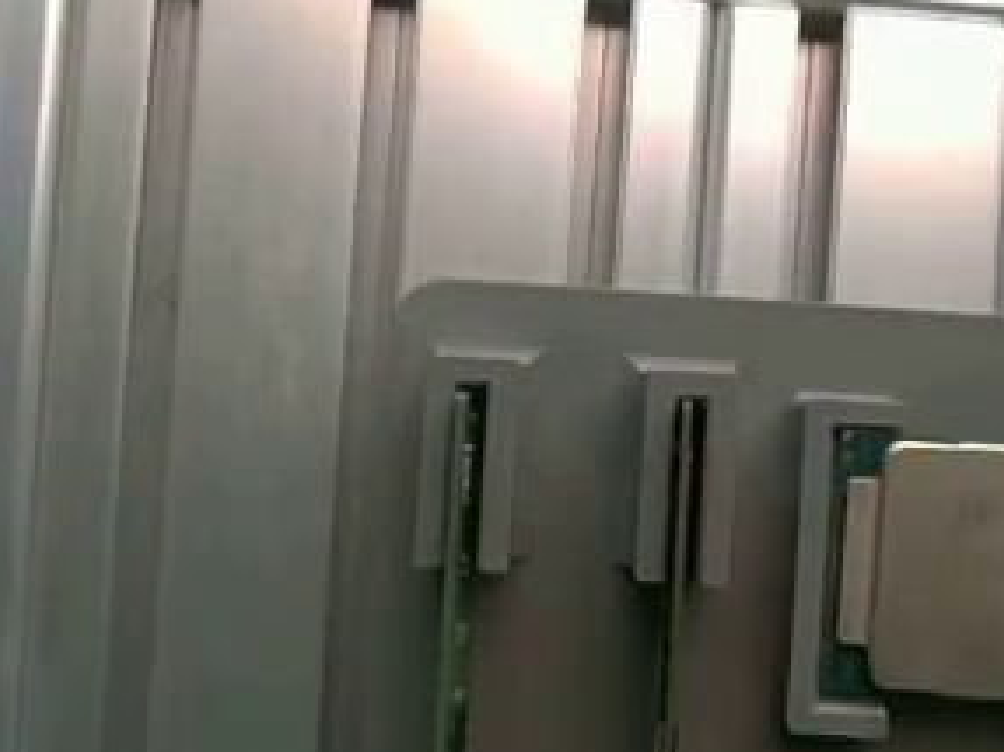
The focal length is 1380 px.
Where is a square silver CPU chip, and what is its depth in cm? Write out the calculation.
Position in the image: (988, 540)
Edges: (974, 696), (996, 445)
Apparent size = √((996 − 974)² + (696 − 445)²) = 252 px
Physical size ≈ 4.3 cm
Distance from the camera = focal length × physical size ÷ apparent size = 1380 × 4.3 ÷ 252 = 23.5 cm
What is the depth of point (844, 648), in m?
0.24
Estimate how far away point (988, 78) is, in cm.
25.8
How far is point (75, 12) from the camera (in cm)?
25.4
